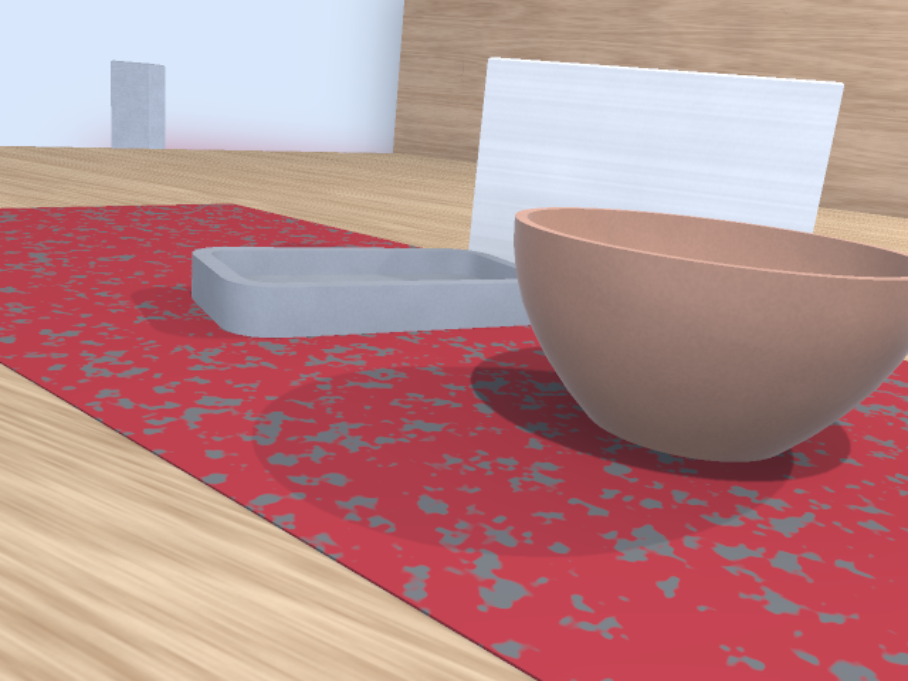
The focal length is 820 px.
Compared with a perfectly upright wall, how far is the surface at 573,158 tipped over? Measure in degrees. 0
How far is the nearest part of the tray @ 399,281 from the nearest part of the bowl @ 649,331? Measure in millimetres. 41
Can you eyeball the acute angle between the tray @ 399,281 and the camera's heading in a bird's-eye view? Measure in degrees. 59
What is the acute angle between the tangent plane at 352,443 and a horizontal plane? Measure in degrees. 0
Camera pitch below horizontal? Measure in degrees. 15
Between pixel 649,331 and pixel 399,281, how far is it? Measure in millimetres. 103
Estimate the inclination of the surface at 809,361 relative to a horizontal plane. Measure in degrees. 71
